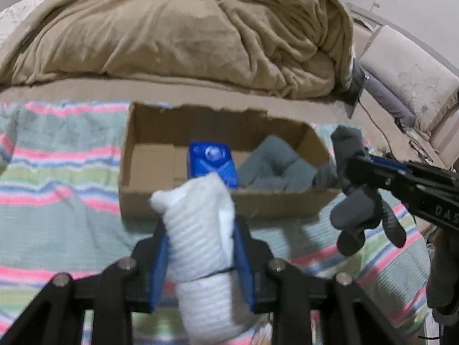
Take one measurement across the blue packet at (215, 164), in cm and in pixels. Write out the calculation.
Actual size: about 6.0 cm
Endpoints: (188, 162), (235, 166)
Size in the image = sqrt((235 - 188)^2 + (166 - 162)^2) = 47 px
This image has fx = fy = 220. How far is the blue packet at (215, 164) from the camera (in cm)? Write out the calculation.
Depth = focal length * actual size / size in the image = 220 * 6.0 / 47 = 28.1 cm
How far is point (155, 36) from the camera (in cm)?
40.6
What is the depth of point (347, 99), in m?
0.69
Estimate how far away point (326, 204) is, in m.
0.25
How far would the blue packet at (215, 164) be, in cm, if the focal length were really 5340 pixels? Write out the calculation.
Depth = focal length * actual size / size in the image = 5340 * 6.0 / 47 = 681.7 cm
